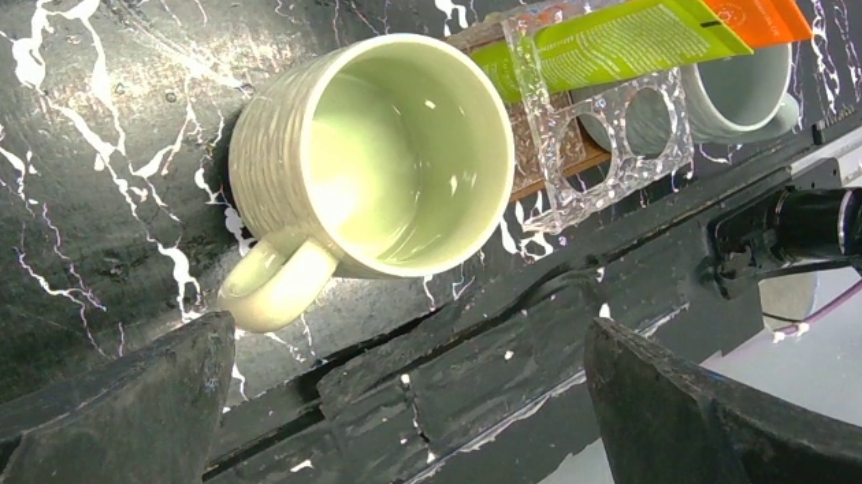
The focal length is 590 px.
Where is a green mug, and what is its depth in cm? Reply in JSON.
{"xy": [372, 146], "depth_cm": 29.5}
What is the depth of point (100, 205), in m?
0.271
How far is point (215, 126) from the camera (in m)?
0.294
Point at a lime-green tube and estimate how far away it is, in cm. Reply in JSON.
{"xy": [658, 32], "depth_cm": 21.3}
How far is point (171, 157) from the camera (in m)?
0.285
